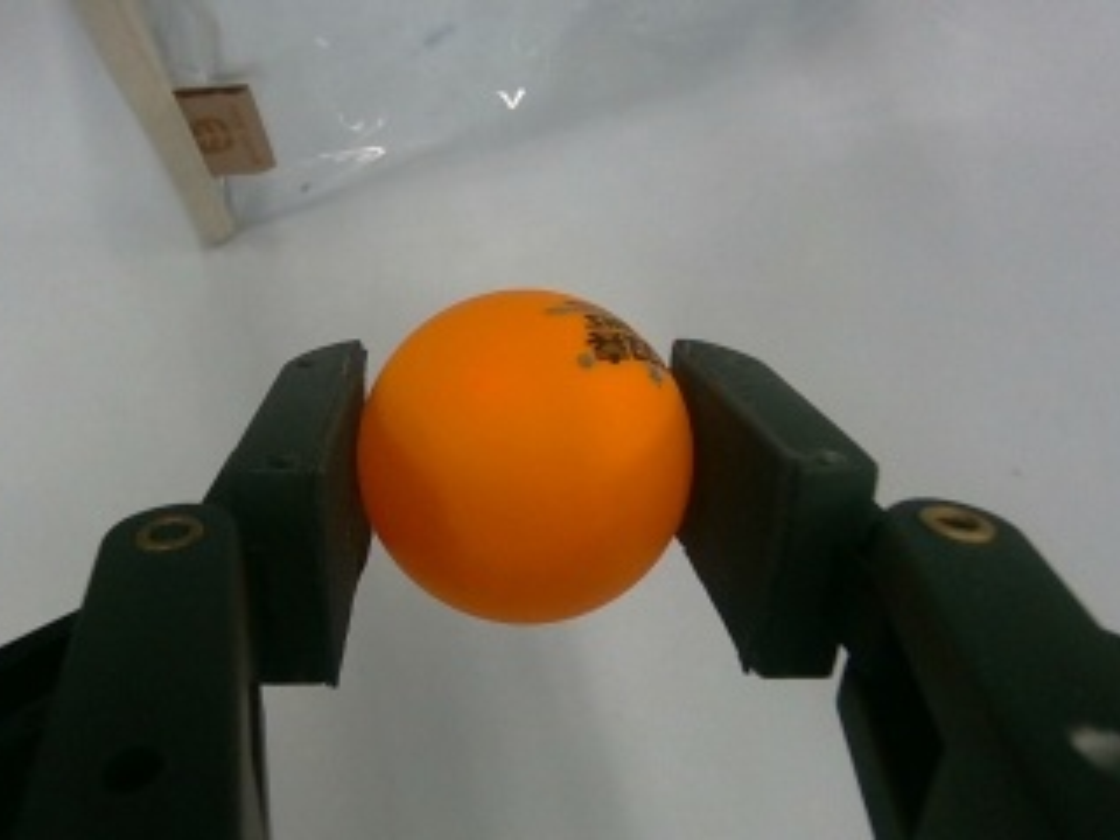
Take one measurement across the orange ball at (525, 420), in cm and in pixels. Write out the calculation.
True size ≈ 4.1 cm
Opposite edges: (525, 292), (525, 621)
Size in the image = 621 − 292 = 329 px
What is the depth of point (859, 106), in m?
0.219
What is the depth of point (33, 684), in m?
0.068
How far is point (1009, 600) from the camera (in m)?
0.061
